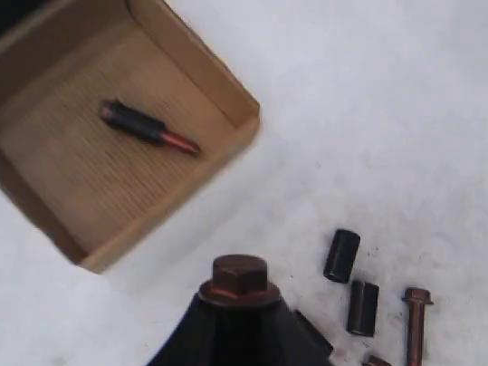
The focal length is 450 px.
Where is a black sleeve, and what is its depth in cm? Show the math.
Position in the image: (341, 255)
Edge pixels: (334, 280), (349, 230)
Apparent size = sqrt((349 - 334)^2 + (280 - 230)^2) = 52 px
Real size: about 3.6 cm
Distance = focal length * real size / apparent size = 450 * 3.6 / 52 = 31.2 cm
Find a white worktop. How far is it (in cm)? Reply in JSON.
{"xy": [408, 108], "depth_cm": 35.1}
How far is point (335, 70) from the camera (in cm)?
35.8
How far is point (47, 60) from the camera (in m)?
0.332
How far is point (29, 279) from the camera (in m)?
0.306
